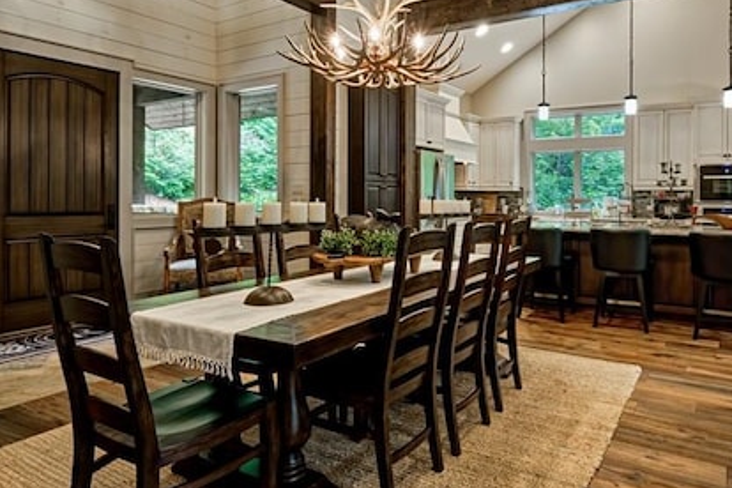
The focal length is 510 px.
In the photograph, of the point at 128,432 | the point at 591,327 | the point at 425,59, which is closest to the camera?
the point at 128,432

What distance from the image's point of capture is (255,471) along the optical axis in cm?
219

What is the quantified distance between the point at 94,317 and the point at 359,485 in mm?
1243

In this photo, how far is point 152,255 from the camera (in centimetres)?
559

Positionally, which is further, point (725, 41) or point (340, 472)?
point (725, 41)

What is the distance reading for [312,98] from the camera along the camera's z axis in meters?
5.02

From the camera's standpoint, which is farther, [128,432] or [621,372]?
[621,372]

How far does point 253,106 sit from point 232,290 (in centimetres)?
394

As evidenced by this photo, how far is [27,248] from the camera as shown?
4.78m

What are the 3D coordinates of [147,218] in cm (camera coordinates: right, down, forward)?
(-214, -29, 551)

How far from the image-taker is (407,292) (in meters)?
1.90

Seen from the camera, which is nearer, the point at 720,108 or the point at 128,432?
the point at 128,432

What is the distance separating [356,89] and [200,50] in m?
1.97

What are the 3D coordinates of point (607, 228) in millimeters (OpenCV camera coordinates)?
(2186, -137, 4382)

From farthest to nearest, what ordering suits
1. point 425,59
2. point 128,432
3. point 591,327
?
1. point 591,327
2. point 425,59
3. point 128,432

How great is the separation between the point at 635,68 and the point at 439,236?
6742mm

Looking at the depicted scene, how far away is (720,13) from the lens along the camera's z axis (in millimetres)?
6195

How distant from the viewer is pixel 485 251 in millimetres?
3639

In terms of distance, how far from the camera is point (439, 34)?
519cm

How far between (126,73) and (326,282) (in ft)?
12.6

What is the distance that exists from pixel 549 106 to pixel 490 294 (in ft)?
18.3

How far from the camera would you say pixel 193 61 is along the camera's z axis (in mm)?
5725

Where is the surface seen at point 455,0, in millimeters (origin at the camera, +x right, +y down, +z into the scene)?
(851, -2309, 4601)
